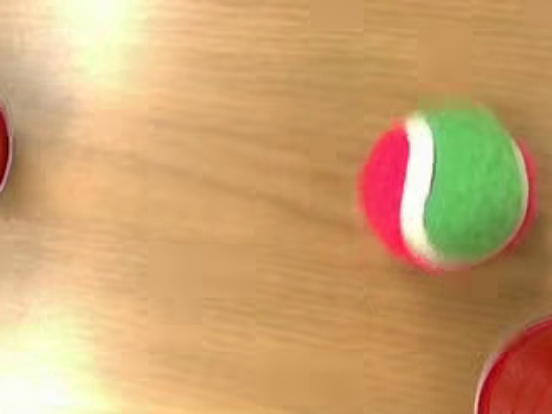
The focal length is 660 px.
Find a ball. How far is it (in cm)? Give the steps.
Pixel: (446, 185)
Endpoints: (380, 240), (514, 140)
Apparent size = sqrt((514 - 380)**2 + (240 - 140)**2) = 167 px
Real size ~ 6.1 cm
Depth = focal length * real size / apparent size = 660 * 6.1 / 167 = 24.1 cm
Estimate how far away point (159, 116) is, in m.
0.315
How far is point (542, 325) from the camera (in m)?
0.281
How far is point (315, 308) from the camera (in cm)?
29.4
